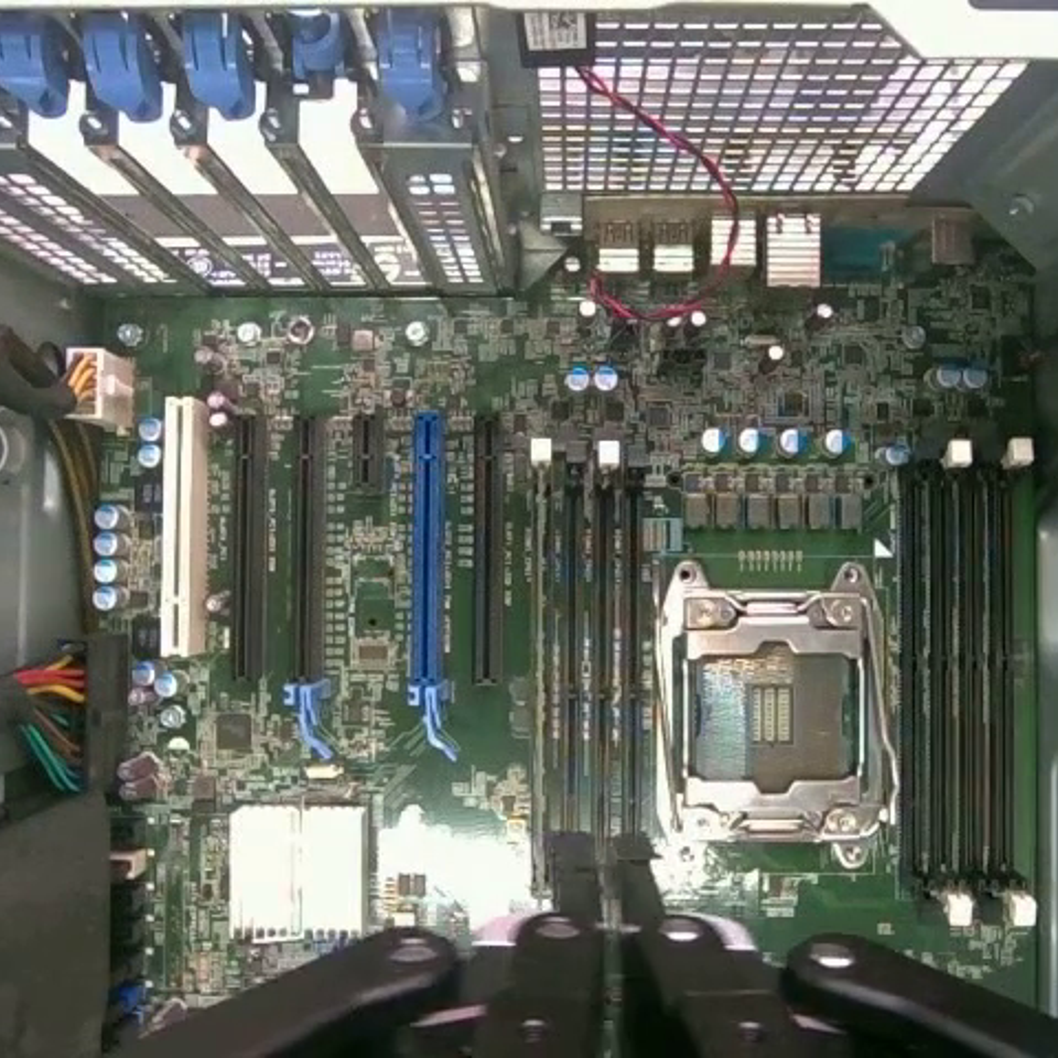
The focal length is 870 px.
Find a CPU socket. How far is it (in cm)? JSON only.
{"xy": [772, 699], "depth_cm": 29.4}
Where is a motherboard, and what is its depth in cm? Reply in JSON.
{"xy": [474, 578], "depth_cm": 29.3}
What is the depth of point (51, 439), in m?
0.28
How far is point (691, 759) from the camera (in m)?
0.29
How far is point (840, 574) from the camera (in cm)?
29.5
